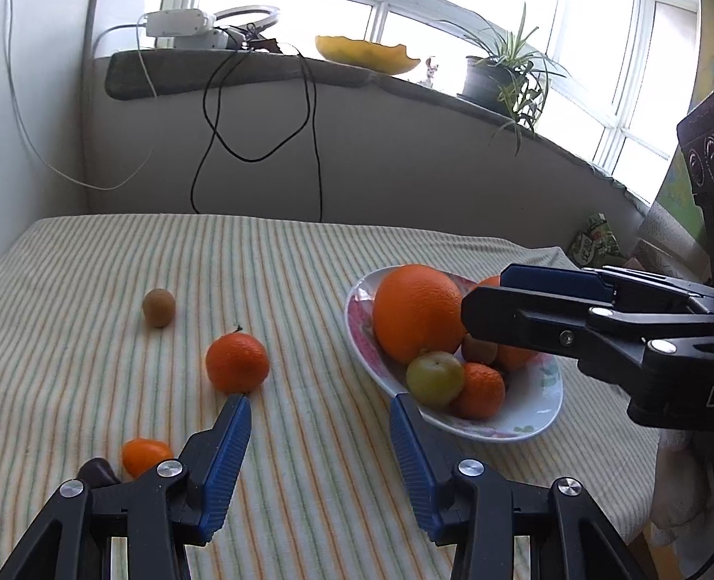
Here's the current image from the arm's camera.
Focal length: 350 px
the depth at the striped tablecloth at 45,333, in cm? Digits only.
16.7
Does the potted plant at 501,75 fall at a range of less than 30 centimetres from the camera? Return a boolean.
false
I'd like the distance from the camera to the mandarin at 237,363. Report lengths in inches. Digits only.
6.9
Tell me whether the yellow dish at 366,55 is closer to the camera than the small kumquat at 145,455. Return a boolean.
false
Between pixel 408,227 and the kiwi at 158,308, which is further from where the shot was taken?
pixel 408,227
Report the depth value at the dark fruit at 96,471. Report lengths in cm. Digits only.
10.4
